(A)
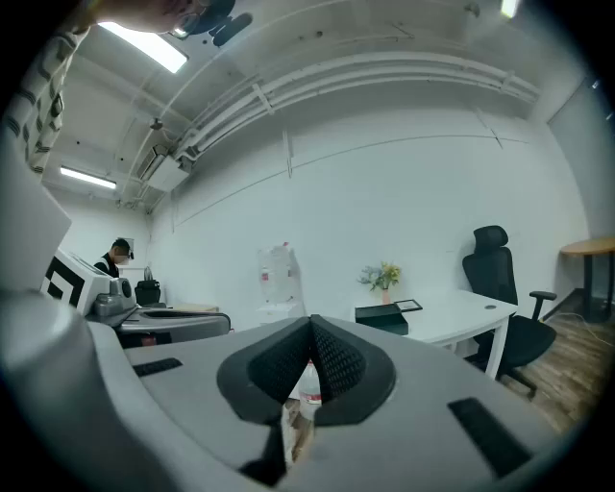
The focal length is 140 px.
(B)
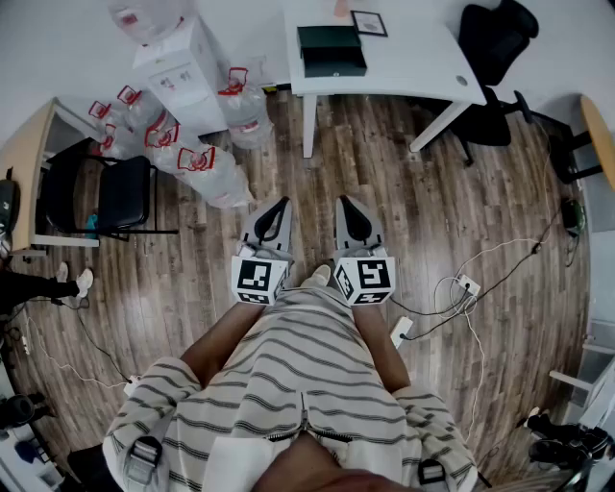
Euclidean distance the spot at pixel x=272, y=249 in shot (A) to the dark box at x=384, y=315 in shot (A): 88 cm.
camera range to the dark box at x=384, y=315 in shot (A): 64 cm.
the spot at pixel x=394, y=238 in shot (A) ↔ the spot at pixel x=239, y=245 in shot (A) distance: 156 cm.
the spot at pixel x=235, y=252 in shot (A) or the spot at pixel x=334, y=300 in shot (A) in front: The spot at pixel x=334, y=300 in shot (A).
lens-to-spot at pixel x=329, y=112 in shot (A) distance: 135 cm.
